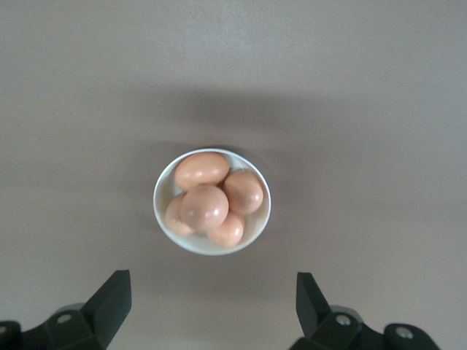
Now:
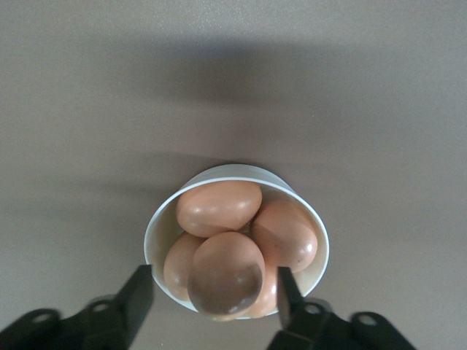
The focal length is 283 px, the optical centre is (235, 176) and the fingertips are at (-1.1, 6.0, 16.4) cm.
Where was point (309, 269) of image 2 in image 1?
[260, 215]
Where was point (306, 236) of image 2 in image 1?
[255, 189]
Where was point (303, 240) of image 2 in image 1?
[253, 191]
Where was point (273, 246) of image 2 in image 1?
[234, 194]
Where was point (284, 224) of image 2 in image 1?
[242, 181]
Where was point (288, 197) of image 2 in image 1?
[247, 168]
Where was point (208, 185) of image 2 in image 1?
[195, 156]
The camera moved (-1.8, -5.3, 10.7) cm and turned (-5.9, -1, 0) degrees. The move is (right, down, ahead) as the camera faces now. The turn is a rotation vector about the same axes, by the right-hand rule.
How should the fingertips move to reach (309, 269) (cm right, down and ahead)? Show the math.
Match in image 1: (260, 215)
Lens distortion: small
With the camera's turn undone = (260, 215) rotated by (5.9, 1, 0) degrees = (265, 186)
Parallax in y = 186 - 269 = -83 px
Pixels from centre = 186 - 176 = 10 px
Depth = (focal length * move down - pixels from centre * move ahead) / parallax = (283 * (-5.3) - 10 * 10.7) / (-83) = (-1499.9 - 107) / (-83) = -1606.9 / (-83) = 19.4 cm
Right of the camera = (x - centre x) * depth / focal length = (309 - 235) * 19.4 / 283 = 5.1 cm
Down from the camera = (y - centre y) * depth / focal length = (269 - 176) * 19.4 / 283 = 6.4 cm
From the fingertips = (right, down, depth) - fingertips = (5.1, 6.4, 19.4) - (-1.1, 6.0, 16.4) = (6.2, 0.4, 3.0) cm
Between the fingers? no
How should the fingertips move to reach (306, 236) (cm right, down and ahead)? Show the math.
Match in image 1: (255, 189)
Lens distortion: small
With the camera's turn undone = (255, 189) rotated by (5.9, 1, 0) degrees = (260, 160)
Parallax in y = 160 - 236 = -76 px
Pixels from centre = 160 - 176 = -16 px
Depth = (focal length * move down - pixels from centre * move ahead) / parallax = (283 * (-5.3) - (-16) * 10.7) / (-76) = (-1499.9 - (-171.2)) / (-76) = -1328.7 / (-76) = 17.5 cm
Right of the camera = (x - centre x) * depth / focal length = (306 - 235) * 17.5 / 283 = 4.4 cm
Down from the camera = (y - centre y) * depth / focal length = (236 - 176) * 17.5 / 283 = 3.7 cm
From the fingertips = (right, down, depth) - fingertips = (4.4, 3.7, 17.5) - (-1.1, 6.0, 16.4) = (5.5, -2.3, 1.1) cm
Between the fingers? no
